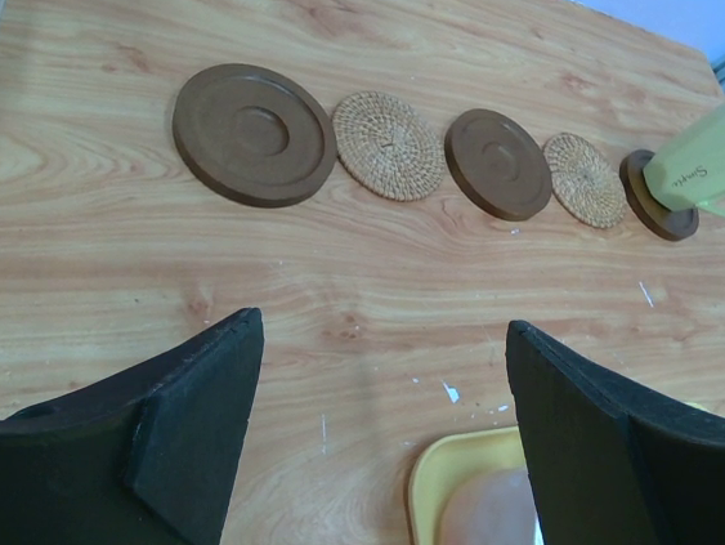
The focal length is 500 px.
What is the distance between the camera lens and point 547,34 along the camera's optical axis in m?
0.575

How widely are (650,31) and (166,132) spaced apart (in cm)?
72.5

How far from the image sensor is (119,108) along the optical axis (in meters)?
0.314

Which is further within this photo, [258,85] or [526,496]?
[258,85]

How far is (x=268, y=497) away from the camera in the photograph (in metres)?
0.265

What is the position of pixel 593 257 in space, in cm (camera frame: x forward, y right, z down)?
(45.2, 21.2, -1.4)

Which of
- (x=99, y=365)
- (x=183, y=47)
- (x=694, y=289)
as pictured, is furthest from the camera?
(x=694, y=289)

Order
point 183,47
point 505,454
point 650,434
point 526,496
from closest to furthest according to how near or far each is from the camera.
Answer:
point 650,434 → point 526,496 → point 505,454 → point 183,47

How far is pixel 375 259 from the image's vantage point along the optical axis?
0.351 meters

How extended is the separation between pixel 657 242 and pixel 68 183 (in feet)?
1.701

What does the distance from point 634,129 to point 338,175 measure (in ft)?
1.355

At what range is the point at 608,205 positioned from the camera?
0.484m

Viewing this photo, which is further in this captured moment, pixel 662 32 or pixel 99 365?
pixel 662 32

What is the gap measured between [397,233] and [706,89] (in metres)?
0.650

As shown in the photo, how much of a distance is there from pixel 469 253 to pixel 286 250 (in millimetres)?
147

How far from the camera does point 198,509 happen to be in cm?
10.4

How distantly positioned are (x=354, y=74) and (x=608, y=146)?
0.995ft

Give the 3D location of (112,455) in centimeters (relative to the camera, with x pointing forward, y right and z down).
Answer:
(7.1, -3.5, 2.5)

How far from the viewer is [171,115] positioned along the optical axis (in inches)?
12.92

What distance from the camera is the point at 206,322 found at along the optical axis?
11.29 inches

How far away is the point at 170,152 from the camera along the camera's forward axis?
0.318m

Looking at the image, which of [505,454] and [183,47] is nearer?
[505,454]

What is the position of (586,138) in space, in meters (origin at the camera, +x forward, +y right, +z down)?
(0.524, 0.240, -0.144)
